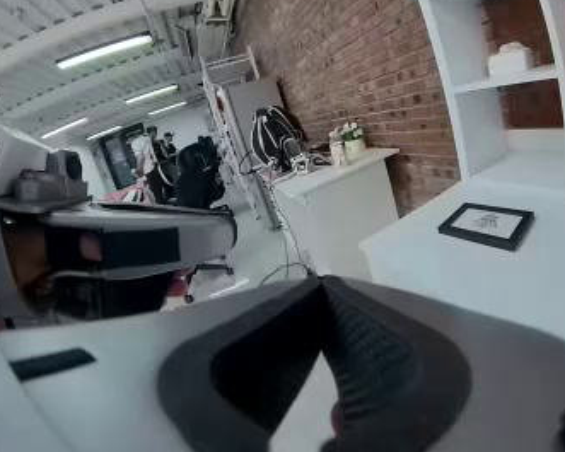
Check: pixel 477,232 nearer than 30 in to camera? yes
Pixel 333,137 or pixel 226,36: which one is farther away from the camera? My answer is pixel 226,36.
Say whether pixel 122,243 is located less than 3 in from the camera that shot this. no
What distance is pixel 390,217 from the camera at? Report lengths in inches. Roughly 50.3 in.
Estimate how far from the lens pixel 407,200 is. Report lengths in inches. Its depth is about 52.6 in.
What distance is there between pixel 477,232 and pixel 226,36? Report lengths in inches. Around 153.1 in, point to point.
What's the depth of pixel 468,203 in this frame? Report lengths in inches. That's 19.0 in.
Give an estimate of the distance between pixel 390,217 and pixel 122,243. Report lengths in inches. I'd say 51.6 in.
